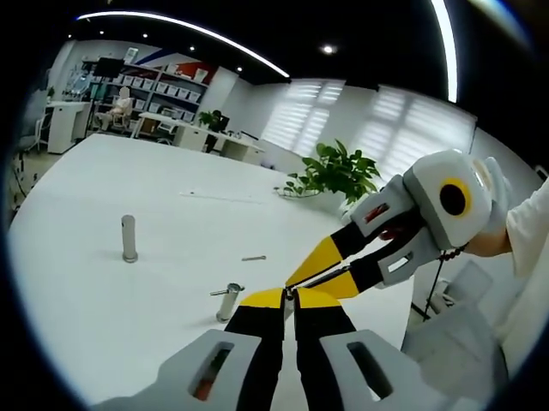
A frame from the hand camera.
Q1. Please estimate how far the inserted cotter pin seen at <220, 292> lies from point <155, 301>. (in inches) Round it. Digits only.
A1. 4

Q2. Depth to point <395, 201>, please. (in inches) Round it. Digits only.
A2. 5

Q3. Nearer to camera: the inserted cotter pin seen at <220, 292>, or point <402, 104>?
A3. inserted cotter pin seen at <220, 292>

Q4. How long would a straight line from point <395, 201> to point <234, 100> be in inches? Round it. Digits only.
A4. 228

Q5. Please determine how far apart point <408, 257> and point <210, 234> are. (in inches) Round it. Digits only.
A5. 13

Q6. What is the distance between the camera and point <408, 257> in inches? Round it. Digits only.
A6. 5

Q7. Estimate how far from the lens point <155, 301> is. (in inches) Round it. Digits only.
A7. 6

